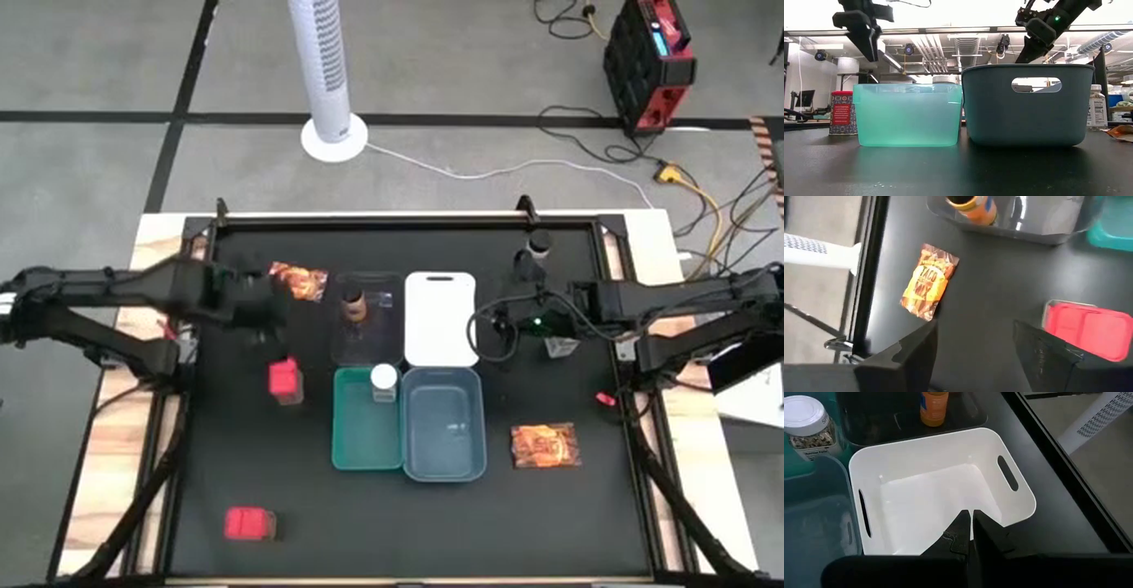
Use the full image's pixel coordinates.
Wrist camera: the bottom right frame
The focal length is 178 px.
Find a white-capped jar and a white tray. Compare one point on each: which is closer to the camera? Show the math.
White-capped jar: pixel (806, 422), depth ≈ 17.2 cm
White tray: pixel (942, 485), depth ≈ 28.8 cm
Compare the depths: 17.2 < 28.8
Answer: white-capped jar
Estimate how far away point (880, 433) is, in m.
0.313
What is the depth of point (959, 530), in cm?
7.6
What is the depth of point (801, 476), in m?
0.203
